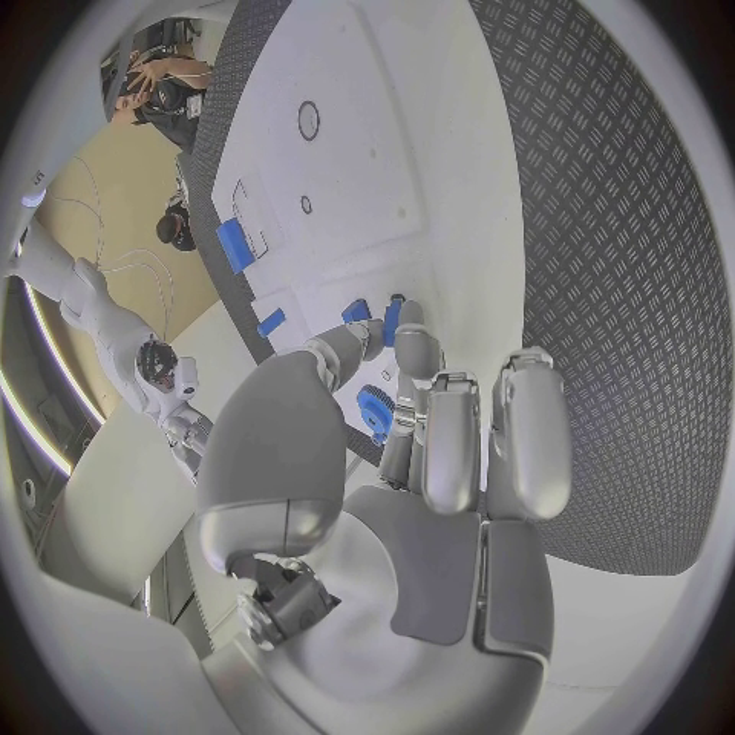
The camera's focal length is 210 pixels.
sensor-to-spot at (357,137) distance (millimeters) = 90
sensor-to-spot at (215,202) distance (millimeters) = 255
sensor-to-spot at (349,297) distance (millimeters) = 167
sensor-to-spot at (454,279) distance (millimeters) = 110
